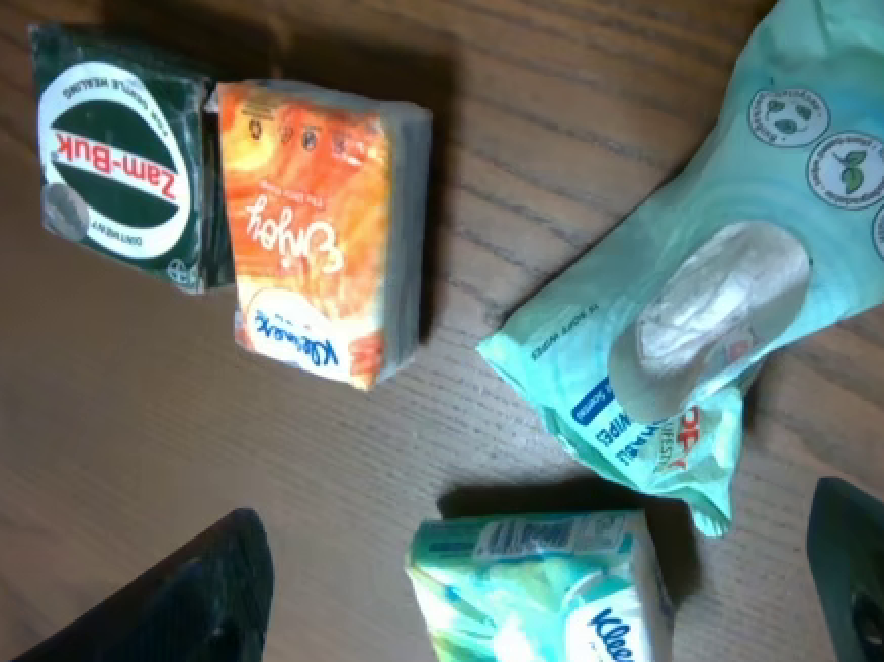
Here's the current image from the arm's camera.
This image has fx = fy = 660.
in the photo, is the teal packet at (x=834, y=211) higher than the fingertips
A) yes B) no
A)
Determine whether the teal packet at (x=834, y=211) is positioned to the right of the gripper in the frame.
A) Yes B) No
A)
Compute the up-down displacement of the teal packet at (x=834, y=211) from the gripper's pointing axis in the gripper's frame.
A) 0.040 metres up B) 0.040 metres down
A)
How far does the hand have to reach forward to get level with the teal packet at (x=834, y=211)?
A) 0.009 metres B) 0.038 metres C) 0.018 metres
B)
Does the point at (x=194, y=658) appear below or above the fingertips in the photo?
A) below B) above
A)
